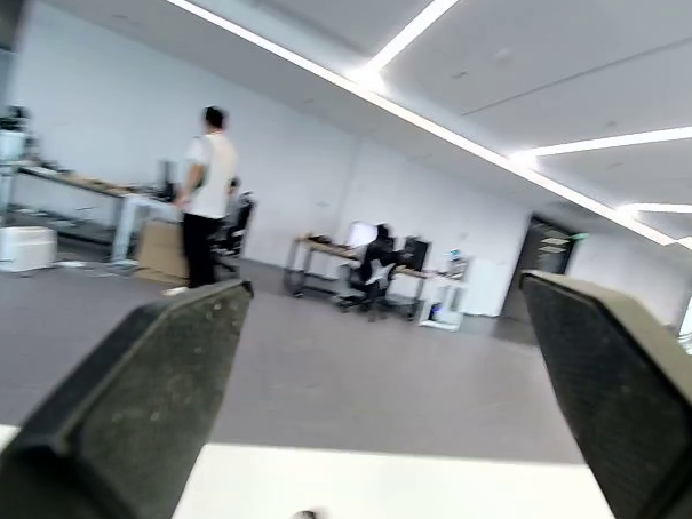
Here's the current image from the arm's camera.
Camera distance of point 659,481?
1.9 inches

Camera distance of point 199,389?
2.9 inches

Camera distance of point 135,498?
2.2 inches

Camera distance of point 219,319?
3.2 inches

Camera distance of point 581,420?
2.6 inches

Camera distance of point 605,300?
2.5 inches

